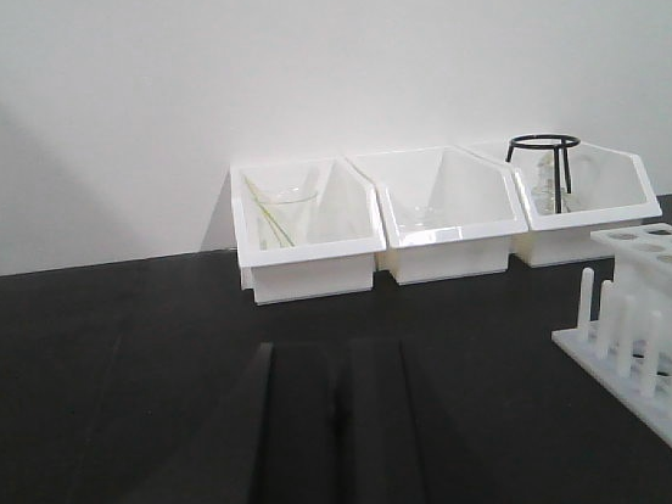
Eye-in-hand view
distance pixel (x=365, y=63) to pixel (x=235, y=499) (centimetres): 77.3
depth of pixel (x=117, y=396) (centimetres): 49.8
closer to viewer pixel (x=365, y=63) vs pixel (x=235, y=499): pixel (x=235, y=499)
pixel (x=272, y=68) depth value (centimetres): 76.8
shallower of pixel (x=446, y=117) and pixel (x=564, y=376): pixel (x=564, y=376)
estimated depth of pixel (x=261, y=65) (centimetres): 76.4
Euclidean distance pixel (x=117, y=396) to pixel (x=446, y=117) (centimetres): 56.6
